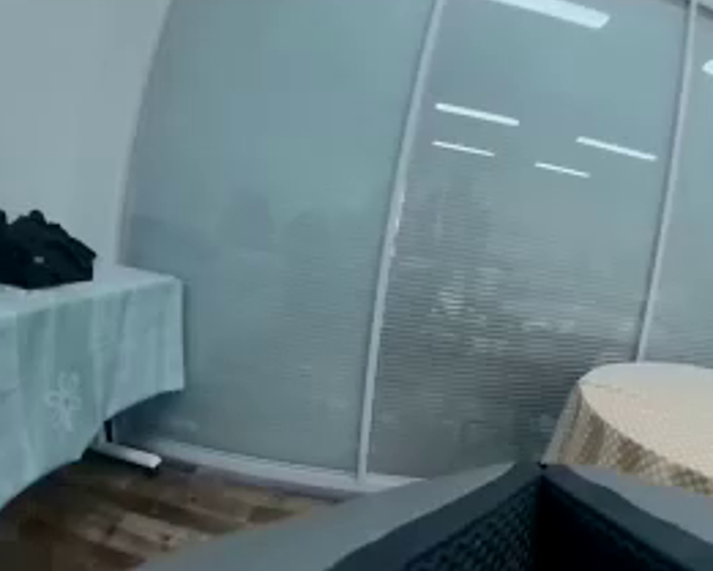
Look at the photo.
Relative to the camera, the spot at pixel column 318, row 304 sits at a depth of 1.62 m.
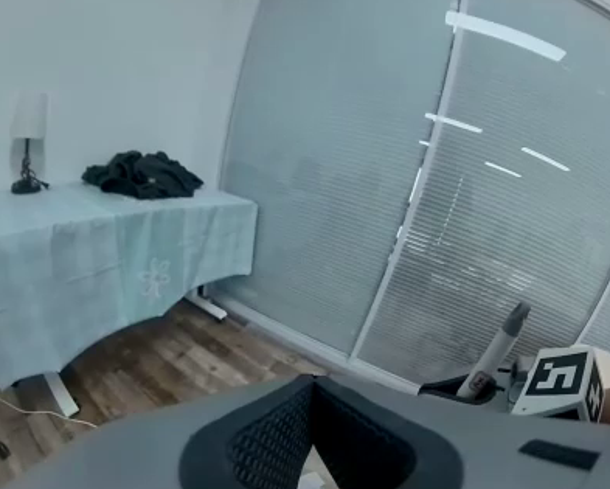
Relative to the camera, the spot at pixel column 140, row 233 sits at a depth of 0.69 m.
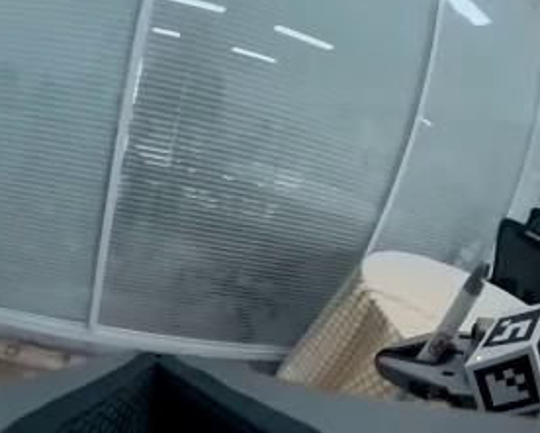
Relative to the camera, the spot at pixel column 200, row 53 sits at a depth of 0.83 m.
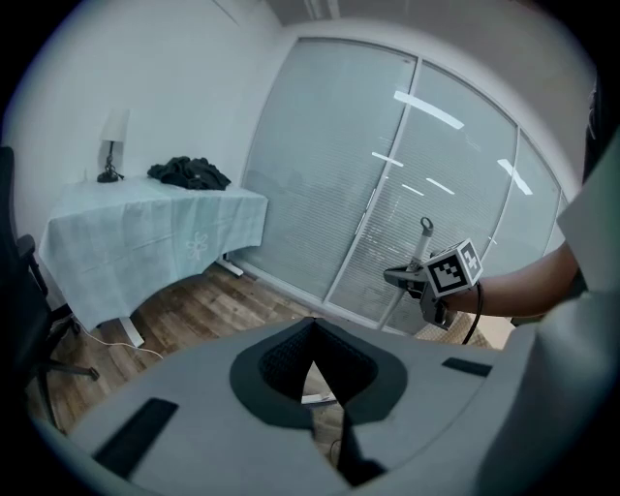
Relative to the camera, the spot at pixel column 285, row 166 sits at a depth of 1.03 m.
